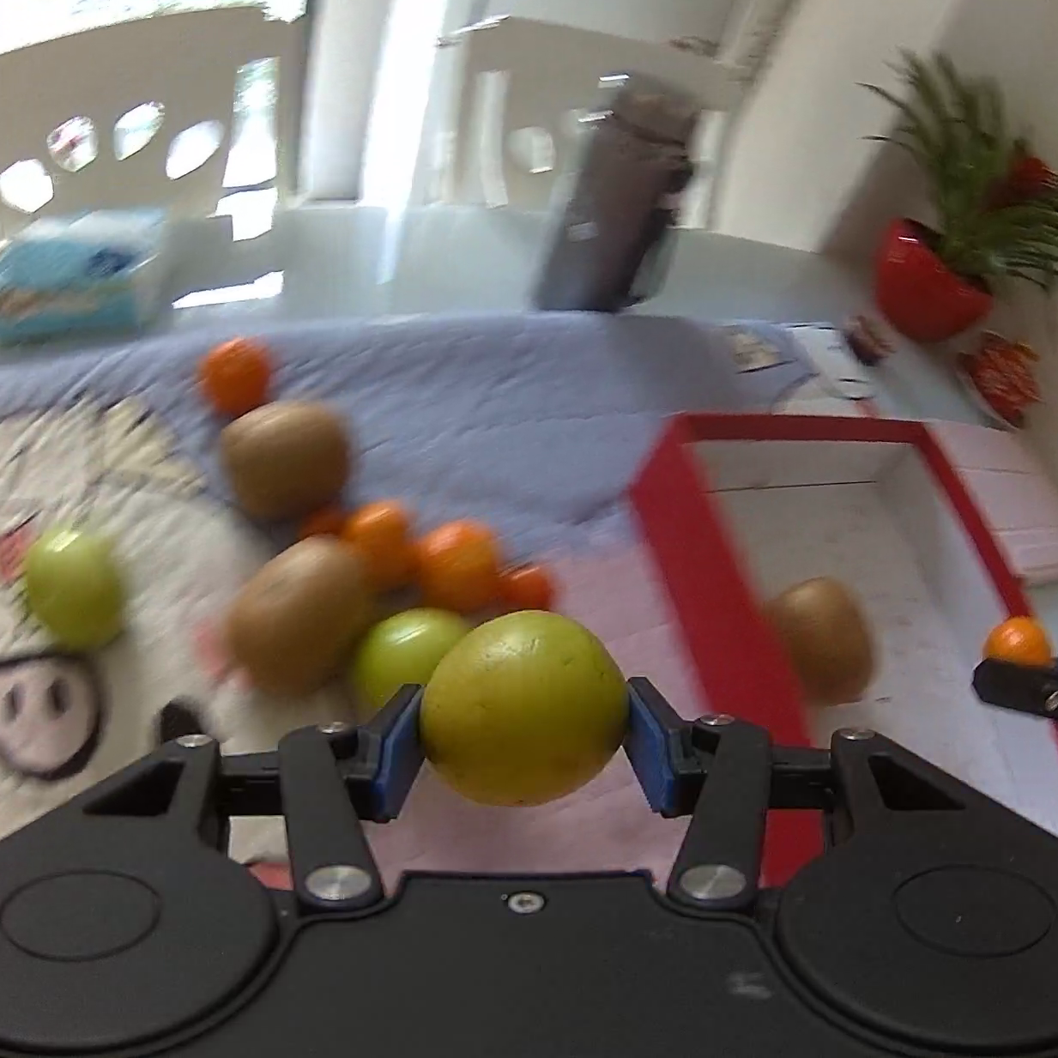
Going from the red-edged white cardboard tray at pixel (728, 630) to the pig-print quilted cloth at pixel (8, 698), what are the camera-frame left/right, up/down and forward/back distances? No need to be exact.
31 cm to the left, 3 cm down, 6 cm back
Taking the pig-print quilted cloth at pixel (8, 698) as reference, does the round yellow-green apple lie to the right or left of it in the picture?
Right
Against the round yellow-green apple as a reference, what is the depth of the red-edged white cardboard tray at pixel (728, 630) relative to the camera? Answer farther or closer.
Farther
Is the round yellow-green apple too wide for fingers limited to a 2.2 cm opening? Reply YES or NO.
YES
